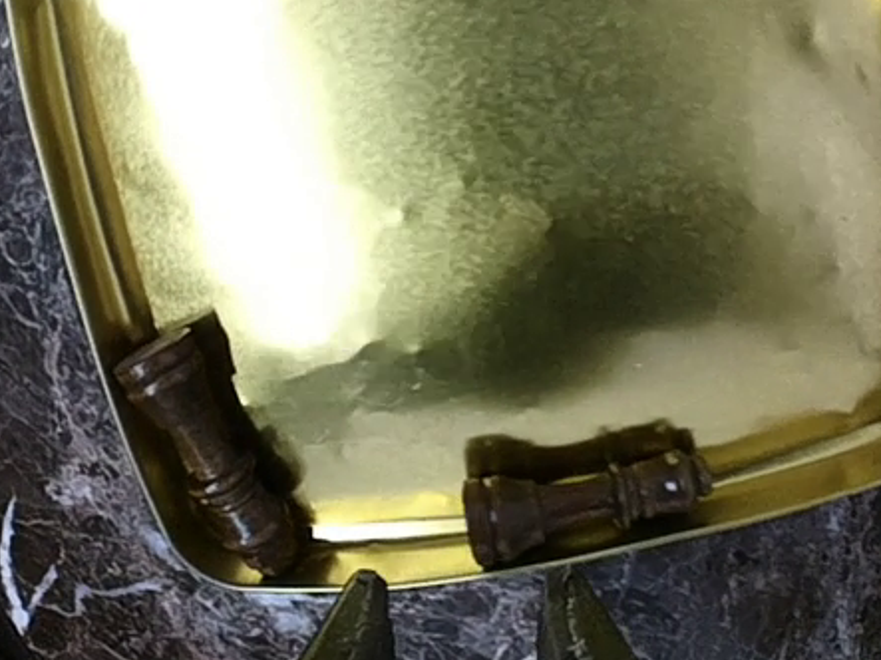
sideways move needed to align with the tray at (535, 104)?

right by 1.2 centimetres

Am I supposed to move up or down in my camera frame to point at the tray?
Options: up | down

up

